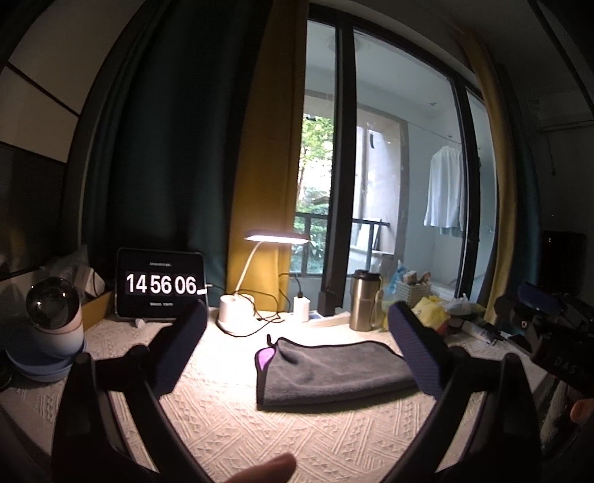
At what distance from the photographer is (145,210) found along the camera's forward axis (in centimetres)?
53.0

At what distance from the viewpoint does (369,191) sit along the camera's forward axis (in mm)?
2587

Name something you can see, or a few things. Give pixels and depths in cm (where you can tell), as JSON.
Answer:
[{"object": "cream patterned tablecloth", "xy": [259, 438]}, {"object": "steel tumbler", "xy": [364, 301], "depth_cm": 57.5}, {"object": "lit desk lamp", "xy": [237, 316], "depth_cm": 54.7}, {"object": "grey towel", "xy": [327, 367], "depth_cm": 38.3}, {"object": "tablet clock", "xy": [161, 284], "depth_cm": 50.6}, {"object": "round speaker", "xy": [51, 334]}]

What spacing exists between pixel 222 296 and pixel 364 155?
7.870 feet

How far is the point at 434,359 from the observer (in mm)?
66

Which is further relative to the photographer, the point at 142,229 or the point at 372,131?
the point at 372,131

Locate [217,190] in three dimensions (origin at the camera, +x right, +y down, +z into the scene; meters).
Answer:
(-0.207, -0.134, 0.575)

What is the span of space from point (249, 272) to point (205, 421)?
41.5cm

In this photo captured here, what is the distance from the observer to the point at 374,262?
8.153ft

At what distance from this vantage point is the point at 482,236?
1.62m

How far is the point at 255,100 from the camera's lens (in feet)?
1.75

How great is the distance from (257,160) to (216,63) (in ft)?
1.13

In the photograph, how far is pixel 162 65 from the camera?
448 millimetres

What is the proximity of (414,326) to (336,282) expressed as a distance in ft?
2.41

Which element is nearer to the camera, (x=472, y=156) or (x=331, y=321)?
(x=331, y=321)

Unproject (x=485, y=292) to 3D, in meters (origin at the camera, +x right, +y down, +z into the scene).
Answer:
(1.059, 0.292, 0.914)

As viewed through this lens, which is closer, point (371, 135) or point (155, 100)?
point (155, 100)

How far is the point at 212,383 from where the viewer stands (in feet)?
1.02
